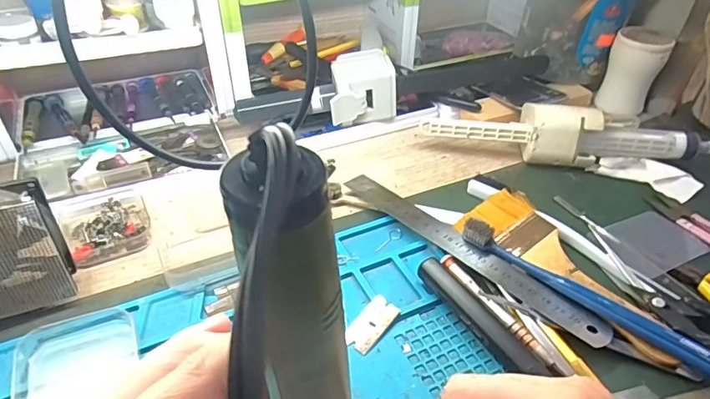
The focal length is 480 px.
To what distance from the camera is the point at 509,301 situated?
31.8 centimetres

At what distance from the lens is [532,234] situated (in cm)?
36.1

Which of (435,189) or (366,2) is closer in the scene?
(435,189)

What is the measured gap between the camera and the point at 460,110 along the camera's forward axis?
1.643ft

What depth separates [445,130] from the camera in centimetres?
44.8

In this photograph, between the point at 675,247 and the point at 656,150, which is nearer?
the point at 675,247

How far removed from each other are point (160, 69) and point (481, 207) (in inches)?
15.72

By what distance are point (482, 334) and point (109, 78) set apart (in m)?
0.47

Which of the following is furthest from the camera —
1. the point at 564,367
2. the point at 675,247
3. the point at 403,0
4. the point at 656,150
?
the point at 403,0

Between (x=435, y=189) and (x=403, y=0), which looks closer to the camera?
(x=435, y=189)

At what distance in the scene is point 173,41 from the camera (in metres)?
0.45

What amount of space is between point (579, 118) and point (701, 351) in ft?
0.69

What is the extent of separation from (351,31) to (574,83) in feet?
0.89

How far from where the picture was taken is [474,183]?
41.3 centimetres

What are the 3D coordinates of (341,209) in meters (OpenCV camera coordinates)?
(-0.012, 0.008, 0.403)

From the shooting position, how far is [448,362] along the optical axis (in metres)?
0.29

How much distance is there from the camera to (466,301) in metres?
0.31

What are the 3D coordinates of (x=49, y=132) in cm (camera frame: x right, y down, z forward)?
(-29.9, -6.6, 47.3)

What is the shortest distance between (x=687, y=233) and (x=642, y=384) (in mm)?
157

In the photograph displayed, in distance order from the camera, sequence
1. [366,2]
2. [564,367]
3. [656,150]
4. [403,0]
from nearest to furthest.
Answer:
1. [564,367]
2. [656,150]
3. [403,0]
4. [366,2]

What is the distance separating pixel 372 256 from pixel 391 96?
0.586 ft

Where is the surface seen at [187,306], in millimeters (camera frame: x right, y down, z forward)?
(-109, 70, 315)

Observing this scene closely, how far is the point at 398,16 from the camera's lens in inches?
21.32
